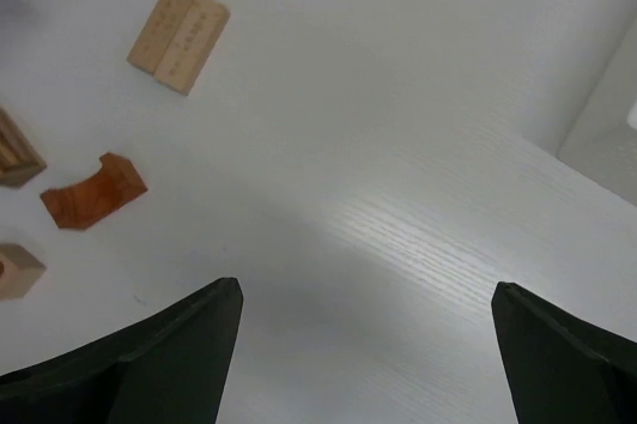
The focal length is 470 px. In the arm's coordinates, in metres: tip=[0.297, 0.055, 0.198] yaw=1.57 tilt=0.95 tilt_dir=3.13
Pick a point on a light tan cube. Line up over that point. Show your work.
Light tan cube: pixel (10, 270)
Spot straight below the gripper: (362, 283)
Offset right in the image: about -0.251 m
Offset up in the image: about 0.010 m
Image right, in the arm's axes = (cos(yaw), sin(yaw)) = (cos(1.57), sin(1.57)) = (0.001, 1.000)
Image up, in the arm's axes = (-sin(yaw), cos(yaw)) = (-1.000, 0.001)
Move = offset right * image right + offset up * image up = -0.251 * (0.001, 1.000) + 0.010 * (-1.000, 0.001) = (-0.010, -0.251) m
Goal = tip + move = (0.297, 0.055) + (-0.010, -0.251) = (0.287, -0.196) m
Length of the move = sqrt((-0.010)^2 + (-0.251)^2) = 0.251 m
Lined up before the move (within 0.02 m)? 0.251 >= 0.02, so no
